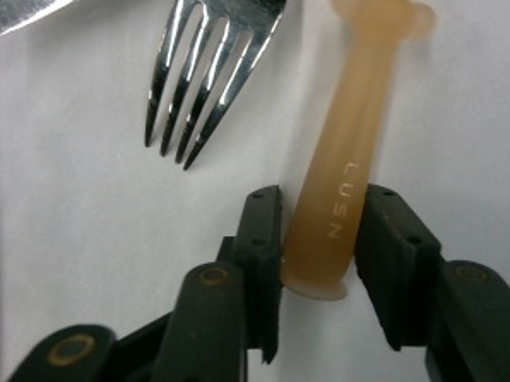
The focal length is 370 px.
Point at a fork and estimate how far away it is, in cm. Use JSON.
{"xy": [250, 5], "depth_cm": 9.0}
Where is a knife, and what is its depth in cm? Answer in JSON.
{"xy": [21, 4], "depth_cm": 9.3}
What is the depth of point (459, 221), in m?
0.108
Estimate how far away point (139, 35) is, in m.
0.106
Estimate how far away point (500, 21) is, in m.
0.103
